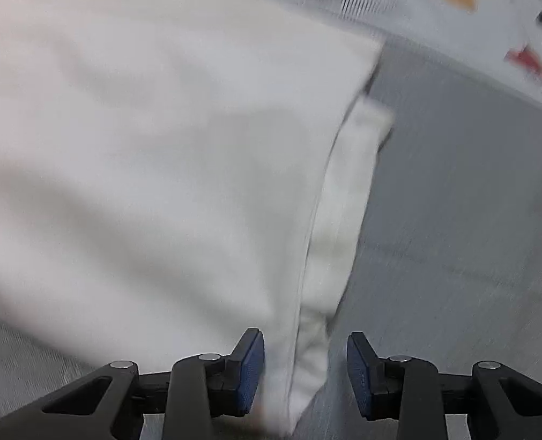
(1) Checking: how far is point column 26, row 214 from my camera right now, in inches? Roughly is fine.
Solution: 8 inches
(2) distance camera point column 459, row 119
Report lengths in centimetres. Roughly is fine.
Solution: 28 centimetres
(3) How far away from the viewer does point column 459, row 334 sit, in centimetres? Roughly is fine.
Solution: 21 centimetres
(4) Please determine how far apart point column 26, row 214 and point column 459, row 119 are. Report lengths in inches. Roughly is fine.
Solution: 12 inches
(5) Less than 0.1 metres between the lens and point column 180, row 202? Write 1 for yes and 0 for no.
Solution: 0
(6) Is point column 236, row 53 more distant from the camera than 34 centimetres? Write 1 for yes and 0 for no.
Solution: 0
